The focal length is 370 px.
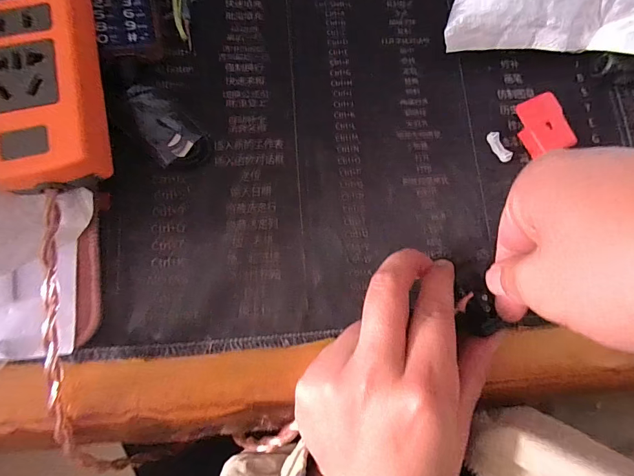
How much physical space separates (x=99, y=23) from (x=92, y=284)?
15.1 centimetres

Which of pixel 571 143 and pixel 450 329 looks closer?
pixel 450 329

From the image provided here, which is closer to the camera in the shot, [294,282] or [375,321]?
[375,321]

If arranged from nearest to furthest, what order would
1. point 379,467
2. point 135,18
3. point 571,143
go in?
point 379,467 < point 135,18 < point 571,143

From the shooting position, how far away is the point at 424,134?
0.243 meters

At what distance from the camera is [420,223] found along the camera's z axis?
23.3 cm

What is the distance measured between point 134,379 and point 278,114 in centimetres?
17.7

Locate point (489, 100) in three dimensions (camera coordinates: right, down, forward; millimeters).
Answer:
(117, -93, 253)

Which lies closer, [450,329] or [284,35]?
[450,329]

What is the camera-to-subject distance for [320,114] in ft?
0.780

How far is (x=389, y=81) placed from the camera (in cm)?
24.8

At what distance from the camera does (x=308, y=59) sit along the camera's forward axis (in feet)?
0.801

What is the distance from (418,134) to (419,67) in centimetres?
5.0

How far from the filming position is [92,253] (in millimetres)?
207

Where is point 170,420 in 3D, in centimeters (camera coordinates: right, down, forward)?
(-8.1, 10.1, 20.5)

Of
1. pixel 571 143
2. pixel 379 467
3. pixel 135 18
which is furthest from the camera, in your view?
pixel 571 143

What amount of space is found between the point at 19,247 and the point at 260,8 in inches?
8.29

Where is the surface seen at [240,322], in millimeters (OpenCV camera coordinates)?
(-44, 48, 212)

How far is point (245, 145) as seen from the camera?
0.750ft

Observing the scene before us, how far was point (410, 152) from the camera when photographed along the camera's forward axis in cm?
24.1

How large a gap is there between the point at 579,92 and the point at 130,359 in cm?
33.6

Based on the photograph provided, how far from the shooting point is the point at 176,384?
0.667 ft

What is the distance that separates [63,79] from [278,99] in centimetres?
11.7
